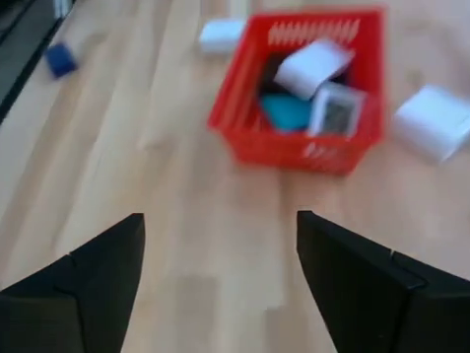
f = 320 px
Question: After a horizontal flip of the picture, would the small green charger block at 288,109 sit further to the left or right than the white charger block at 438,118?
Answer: right

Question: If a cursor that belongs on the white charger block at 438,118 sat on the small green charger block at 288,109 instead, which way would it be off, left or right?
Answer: left

